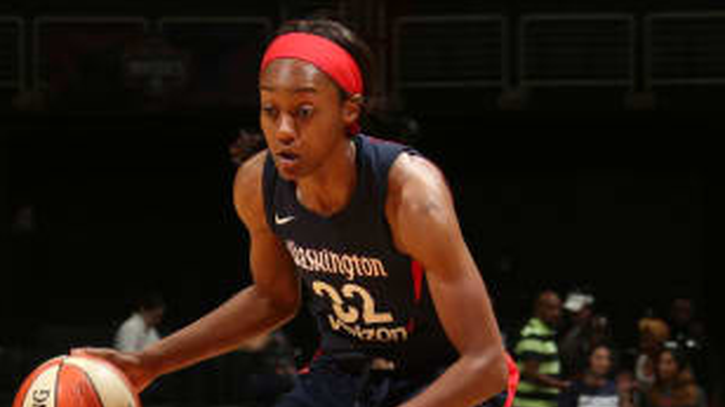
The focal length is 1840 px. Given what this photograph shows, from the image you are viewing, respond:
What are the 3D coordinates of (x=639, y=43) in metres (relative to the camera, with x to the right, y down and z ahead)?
(2.90, -1.68, 19.51)

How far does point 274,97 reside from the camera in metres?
4.34

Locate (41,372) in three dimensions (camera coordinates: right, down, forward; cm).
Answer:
(-80, 42, 455)

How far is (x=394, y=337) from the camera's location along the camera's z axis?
14.7 ft

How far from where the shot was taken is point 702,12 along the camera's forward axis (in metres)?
19.5

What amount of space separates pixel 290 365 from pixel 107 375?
928 cm

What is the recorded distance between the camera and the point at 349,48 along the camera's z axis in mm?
4446

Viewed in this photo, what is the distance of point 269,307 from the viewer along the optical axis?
4778 millimetres

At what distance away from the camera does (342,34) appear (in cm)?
446

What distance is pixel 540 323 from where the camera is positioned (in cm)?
1435

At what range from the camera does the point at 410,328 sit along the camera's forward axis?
4.48 meters

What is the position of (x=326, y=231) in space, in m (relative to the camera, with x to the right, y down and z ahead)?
(-0.09, 0.07, 4.46)

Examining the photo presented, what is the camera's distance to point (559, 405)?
46.9 feet
